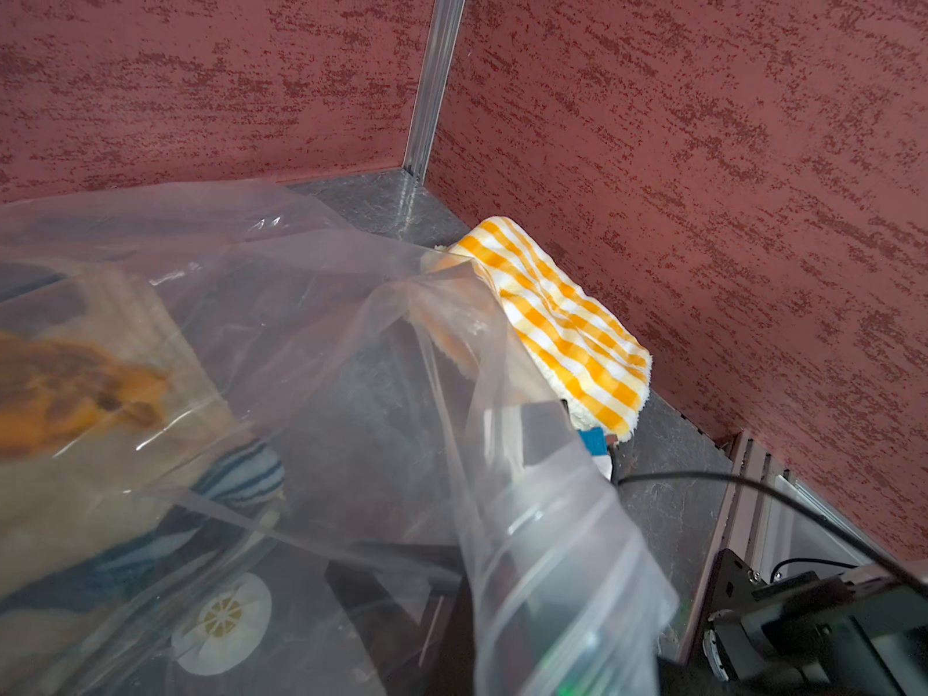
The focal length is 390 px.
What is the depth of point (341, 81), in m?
0.57
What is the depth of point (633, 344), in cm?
46.4
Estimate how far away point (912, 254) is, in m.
0.42
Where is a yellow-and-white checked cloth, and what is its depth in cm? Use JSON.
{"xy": [593, 361], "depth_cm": 38.2}
